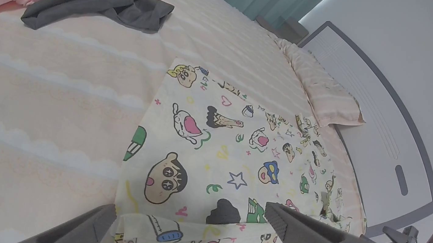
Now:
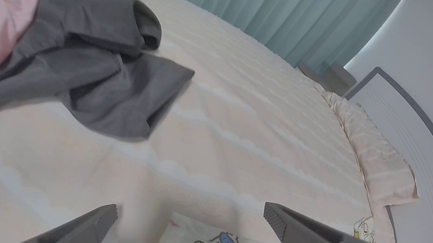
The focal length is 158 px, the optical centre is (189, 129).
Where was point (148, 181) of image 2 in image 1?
[161, 46]
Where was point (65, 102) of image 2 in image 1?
[110, 15]
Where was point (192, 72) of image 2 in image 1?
[173, 7]
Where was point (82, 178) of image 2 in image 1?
[131, 42]
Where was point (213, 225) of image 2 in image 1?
[195, 67]
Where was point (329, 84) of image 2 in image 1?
[283, 35]
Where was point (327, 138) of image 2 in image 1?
[272, 63]
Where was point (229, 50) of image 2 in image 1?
[193, 0]
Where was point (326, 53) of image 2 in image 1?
[281, 9]
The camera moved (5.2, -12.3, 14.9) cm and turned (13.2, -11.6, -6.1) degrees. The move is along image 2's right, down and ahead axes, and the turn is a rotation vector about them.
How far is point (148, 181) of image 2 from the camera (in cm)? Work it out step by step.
Same point in image 1: (161, 46)
Lens distortion: too large to triangulate
Depth by eye ≈ 12.5 cm
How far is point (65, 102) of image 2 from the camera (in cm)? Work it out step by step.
Same point in image 1: (110, 15)
Lens distortion: too large to triangulate
Depth by eye ≈ 12.8 cm
